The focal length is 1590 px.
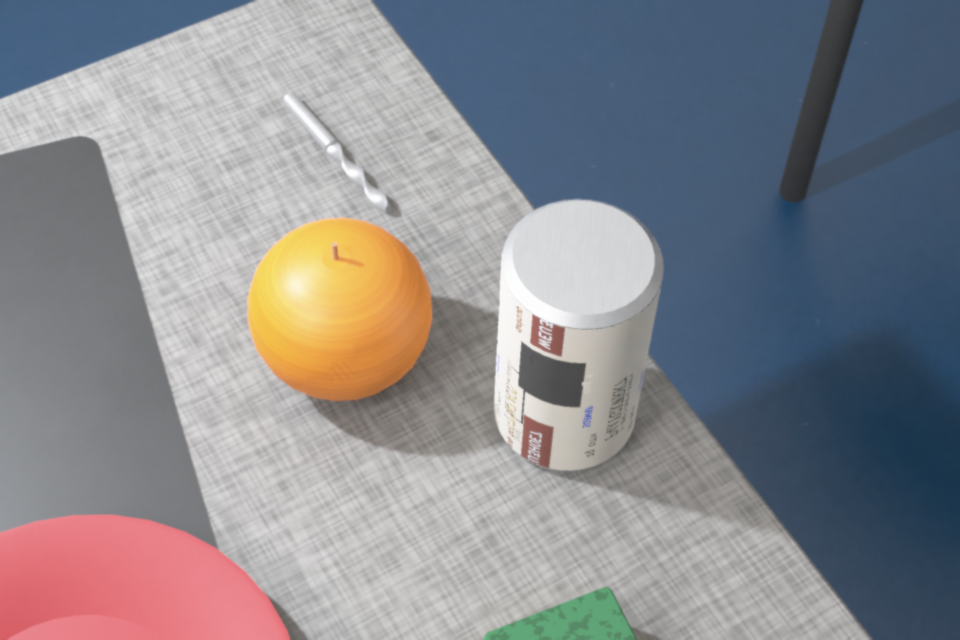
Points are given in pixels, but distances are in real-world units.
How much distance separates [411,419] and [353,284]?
0.083 meters

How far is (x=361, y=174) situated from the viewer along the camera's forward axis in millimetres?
816

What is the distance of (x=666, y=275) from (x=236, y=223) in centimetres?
80.7

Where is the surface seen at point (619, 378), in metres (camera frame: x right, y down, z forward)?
(0.059, 0.025, 0.668)

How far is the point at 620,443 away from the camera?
0.723 metres

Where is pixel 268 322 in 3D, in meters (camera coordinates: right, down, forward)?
(-0.093, 0.001, 0.699)

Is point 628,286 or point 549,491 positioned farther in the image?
point 549,491

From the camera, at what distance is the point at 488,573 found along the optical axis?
696 mm

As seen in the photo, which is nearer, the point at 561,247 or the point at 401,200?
the point at 561,247

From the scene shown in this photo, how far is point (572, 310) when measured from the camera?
24.75 inches

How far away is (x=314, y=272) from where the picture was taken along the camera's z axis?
69.3 cm

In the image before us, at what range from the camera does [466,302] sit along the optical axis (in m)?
0.780

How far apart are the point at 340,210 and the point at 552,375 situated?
19.9 cm

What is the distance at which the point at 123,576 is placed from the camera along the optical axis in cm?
68.0

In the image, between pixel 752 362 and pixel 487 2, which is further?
pixel 487 2

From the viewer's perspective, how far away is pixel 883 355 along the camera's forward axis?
59.16 inches
